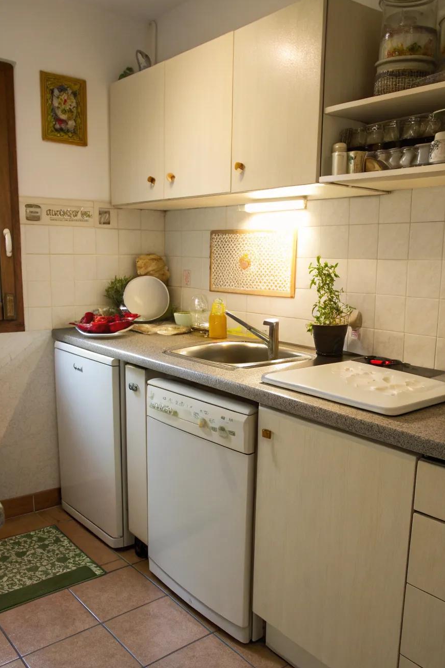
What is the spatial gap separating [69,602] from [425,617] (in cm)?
136

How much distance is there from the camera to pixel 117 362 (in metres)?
2.31

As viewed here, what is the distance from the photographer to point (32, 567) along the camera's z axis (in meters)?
2.33

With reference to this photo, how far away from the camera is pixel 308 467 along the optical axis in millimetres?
1568

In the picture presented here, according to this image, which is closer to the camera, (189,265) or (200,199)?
(200,199)

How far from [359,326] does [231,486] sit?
0.81 m

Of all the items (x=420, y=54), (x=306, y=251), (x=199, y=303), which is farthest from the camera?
(x=199, y=303)

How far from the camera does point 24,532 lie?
2.64m

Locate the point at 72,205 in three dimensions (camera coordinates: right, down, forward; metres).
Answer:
(-0.76, -0.65, 2.84)

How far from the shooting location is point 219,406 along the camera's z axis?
5.88ft

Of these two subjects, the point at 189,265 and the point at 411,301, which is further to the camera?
the point at 189,265

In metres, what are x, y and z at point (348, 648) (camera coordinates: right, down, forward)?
(0.35, 0.86, 1.51)

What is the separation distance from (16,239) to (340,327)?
5.29 ft

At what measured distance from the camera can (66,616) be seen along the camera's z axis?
6.62 feet

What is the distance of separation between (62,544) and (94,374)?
80cm

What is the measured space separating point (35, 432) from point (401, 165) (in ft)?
7.00

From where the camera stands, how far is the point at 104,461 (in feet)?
8.02

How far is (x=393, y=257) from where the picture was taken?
2.04 m

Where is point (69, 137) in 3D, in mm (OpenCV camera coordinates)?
(-765, -978, 2806)

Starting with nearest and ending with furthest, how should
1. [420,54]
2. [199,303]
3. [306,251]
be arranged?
[420,54]
[306,251]
[199,303]

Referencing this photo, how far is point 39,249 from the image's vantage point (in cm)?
276

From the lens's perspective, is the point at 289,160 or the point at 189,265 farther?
the point at 189,265

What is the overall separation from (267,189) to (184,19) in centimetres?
135
